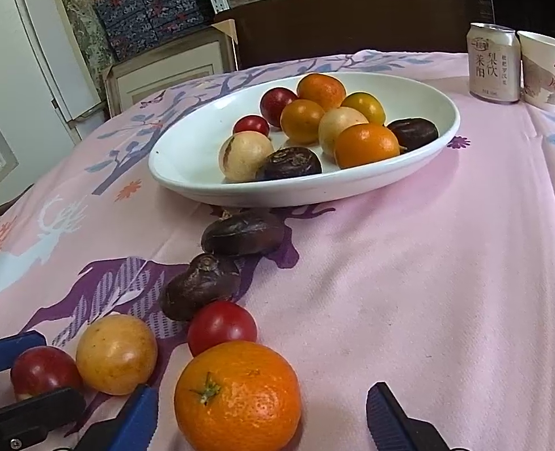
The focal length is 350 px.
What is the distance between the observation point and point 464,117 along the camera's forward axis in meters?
0.301

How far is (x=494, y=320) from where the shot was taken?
131mm

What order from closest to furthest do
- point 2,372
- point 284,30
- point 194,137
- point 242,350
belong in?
point 242,350 < point 2,372 < point 194,137 < point 284,30

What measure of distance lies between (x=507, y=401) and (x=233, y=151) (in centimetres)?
21.8

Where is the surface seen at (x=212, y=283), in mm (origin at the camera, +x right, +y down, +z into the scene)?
(-29, 25, 150)

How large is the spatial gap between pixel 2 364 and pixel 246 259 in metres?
0.159

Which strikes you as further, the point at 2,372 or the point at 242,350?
the point at 2,372

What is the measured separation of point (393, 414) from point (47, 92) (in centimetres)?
159.7

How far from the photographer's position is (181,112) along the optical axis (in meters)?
0.485

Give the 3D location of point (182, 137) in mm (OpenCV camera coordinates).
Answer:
(-90, -88, 326)

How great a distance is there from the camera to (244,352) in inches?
4.32

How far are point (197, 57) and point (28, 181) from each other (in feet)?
2.641

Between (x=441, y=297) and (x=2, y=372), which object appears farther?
(x=2, y=372)

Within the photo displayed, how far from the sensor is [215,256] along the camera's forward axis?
15.9cm

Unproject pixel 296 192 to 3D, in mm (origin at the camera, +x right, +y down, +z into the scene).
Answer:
(10, -18, 189)

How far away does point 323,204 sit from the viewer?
22.3 cm

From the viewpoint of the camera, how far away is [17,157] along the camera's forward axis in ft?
3.546

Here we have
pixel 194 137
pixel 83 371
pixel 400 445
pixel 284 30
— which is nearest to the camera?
pixel 400 445

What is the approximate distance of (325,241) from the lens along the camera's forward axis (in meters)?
0.198

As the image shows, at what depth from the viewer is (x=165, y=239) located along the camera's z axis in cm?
23.9

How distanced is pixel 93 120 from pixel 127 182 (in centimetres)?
133.6

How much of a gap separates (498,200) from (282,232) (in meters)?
0.142

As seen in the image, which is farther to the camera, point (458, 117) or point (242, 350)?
point (458, 117)
